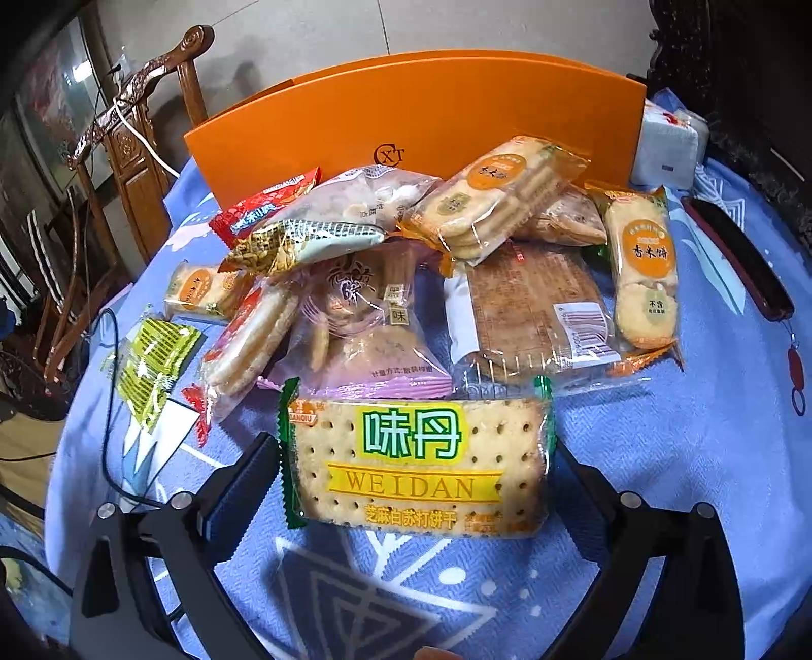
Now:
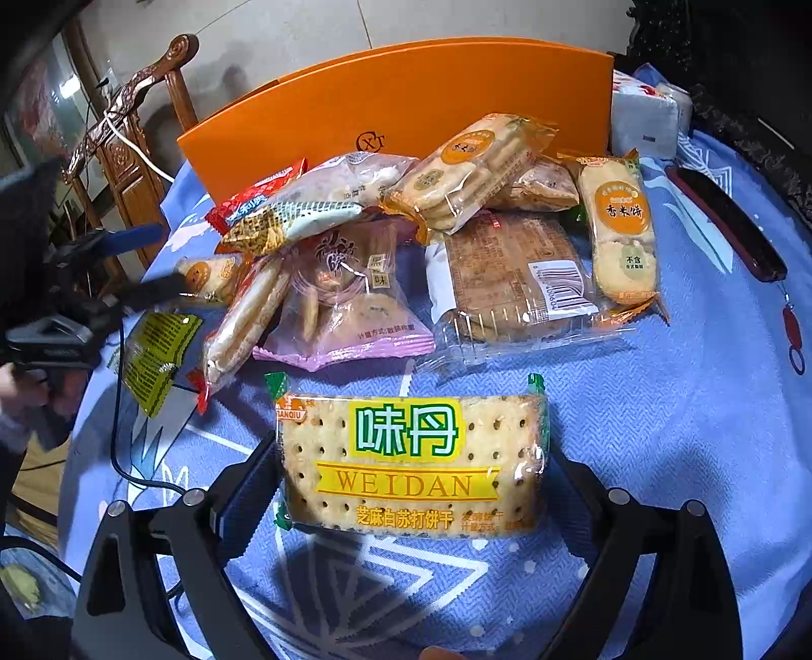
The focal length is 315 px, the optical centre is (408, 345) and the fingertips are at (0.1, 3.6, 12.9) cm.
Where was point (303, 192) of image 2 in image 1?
[316, 206]
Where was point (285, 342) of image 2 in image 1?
[293, 373]
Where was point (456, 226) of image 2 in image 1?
[480, 257]
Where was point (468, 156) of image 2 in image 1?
[498, 182]
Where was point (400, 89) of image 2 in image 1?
[425, 101]
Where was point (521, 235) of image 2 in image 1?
[545, 271]
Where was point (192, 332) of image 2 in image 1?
[190, 344]
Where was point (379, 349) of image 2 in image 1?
[394, 388]
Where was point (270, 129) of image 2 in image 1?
[283, 132]
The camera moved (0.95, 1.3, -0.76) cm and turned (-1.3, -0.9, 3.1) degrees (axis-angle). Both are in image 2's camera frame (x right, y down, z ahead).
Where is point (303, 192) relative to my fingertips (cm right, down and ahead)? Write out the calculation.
Same point in image 1: (316, 206)
Lens distortion: too large to triangulate
Depth: about 15.2 cm
Right of the camera: about -5.8 cm
Down from the camera: about -8.5 cm
From the fingertips = (right, down, depth) - fingertips = (-5.8, -8.5, 15.2) - (0.1, 3.6, 12.9) = (-5.9, -12.1, 2.3) cm
Between the fingers? no
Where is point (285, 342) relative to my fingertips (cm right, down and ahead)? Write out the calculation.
Same point in image 1: (293, 373)
Lens distortion: small
Corrected for the turn = (293, 373) rotated by (1.3, 0.9, -3.1) degrees = (300, 372)
Parallax in y = 372 - 342 = 30 px
Pixels from centre = 372 - 345 = 27 px
Depth = (focal length * move down - pixels from centre * move ahead) / parallax = (315 * 1.3 - 27 * (-0.76)) / 30 = (409.5 - (-20.52)) / 30 = 430.02 / 30 = 14.3 cm
Right of the camera: about -5.9 cm
Down from the camera: about -0.1 cm
From the fingertips = (right, down, depth) - fingertips = (-5.9, -0.1, 14.3) - (0.1, 3.6, 12.9) = (-6.0, -3.7, 1.4) cm
Between the fingers? no
